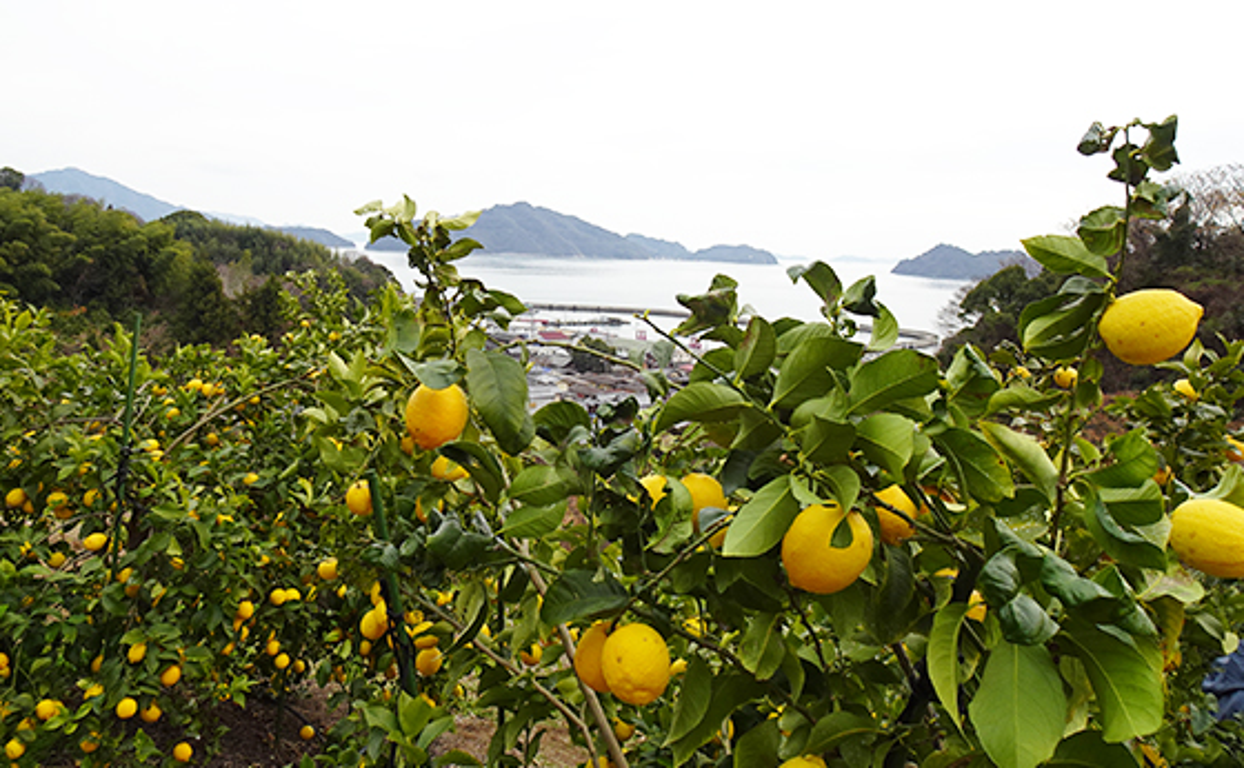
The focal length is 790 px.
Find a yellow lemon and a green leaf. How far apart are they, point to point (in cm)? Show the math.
Yellow lemon: at (1149, 325), depth ≈ 66.3 cm
Green leaf: at (947, 658), depth ≈ 62.2 cm
Difference across the image ≈ 32.4 cm
Depth difference = 66.3 - 62.2 = 4.1 cm
Straight-line distance = sqrt(difference across the image^2 + depth difference^2) = sqrt(32.4^2 + 4.1^2) = 32.7 cm
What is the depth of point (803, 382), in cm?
65.5
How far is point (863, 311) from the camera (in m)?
0.697
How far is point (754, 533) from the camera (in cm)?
63.3
